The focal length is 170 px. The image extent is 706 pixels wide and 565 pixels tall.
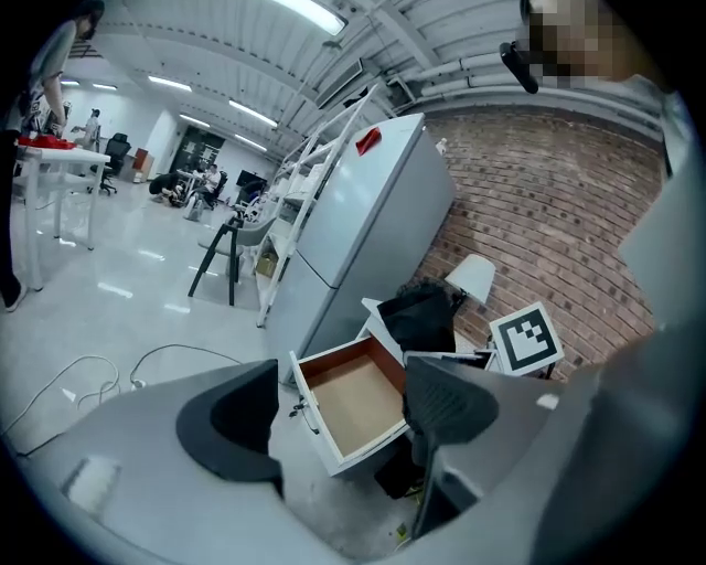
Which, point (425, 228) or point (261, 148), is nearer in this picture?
point (425, 228)

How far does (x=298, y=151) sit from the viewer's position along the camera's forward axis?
7.601ft

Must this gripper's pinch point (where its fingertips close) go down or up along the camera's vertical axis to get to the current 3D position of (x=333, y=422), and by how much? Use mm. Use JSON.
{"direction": "down", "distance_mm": 355}

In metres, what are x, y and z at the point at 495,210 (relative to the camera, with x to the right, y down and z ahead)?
(0.836, -0.408, 0.740)

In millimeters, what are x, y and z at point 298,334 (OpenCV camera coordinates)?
(-261, 270, 785)

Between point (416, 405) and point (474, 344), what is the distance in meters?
0.908

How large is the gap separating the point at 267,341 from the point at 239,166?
5.003 m

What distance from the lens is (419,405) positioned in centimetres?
7.1

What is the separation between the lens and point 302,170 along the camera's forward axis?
5.524 feet

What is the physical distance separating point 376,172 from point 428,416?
75.3 cm

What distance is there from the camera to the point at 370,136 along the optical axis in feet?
2.191

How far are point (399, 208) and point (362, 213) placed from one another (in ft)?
0.592

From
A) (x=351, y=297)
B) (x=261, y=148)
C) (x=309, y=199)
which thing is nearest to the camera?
(x=351, y=297)

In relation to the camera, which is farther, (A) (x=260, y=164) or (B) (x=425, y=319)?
(A) (x=260, y=164)

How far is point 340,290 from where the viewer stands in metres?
0.707

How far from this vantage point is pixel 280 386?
0.813 m

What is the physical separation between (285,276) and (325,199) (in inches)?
21.41

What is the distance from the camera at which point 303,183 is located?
1171mm

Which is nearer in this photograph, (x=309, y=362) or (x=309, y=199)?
(x=309, y=362)

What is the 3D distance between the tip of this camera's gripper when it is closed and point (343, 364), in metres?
0.530

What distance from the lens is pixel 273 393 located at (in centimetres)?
7.1

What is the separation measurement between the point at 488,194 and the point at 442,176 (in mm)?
357

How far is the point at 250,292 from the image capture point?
1527 mm

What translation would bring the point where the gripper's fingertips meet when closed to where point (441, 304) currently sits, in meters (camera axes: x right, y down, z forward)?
(0.111, -0.023, 0.092)

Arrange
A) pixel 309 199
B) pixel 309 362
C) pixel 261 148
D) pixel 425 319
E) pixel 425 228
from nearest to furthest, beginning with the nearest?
pixel 425 319
pixel 309 362
pixel 425 228
pixel 309 199
pixel 261 148

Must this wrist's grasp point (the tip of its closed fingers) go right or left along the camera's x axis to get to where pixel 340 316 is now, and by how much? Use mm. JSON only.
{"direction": "left", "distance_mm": 59}

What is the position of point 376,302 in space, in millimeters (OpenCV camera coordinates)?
(87, 75, 558)
